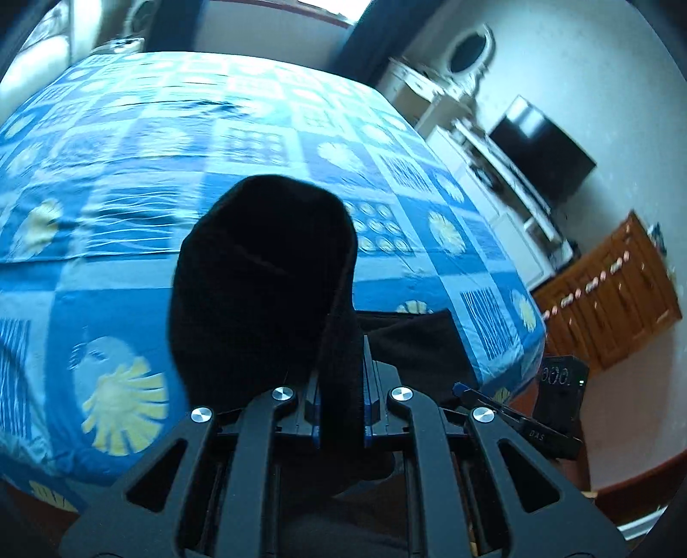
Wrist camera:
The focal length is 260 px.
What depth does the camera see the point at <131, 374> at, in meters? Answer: 0.206 meters.
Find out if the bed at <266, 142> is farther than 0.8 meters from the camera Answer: No.
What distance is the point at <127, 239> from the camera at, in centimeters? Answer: 28.0 centimeters.
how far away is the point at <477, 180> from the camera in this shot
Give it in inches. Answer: 64.4 inches.
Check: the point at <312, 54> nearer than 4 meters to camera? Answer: Yes.
